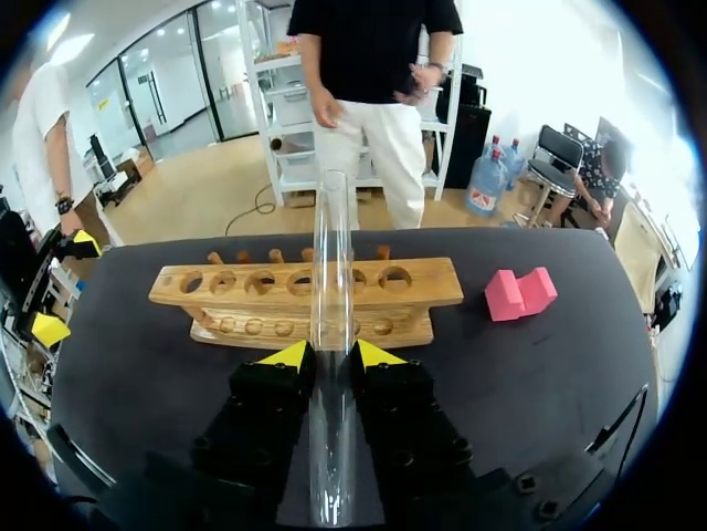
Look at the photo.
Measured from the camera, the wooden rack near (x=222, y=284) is 0.159 metres away.
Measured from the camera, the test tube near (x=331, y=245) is 0.125 metres away.
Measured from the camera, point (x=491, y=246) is 0.275 metres away.
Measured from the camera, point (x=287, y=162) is 1.370 metres away.
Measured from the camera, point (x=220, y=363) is 0.191 metres away.
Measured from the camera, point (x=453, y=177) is 1.567 metres away.
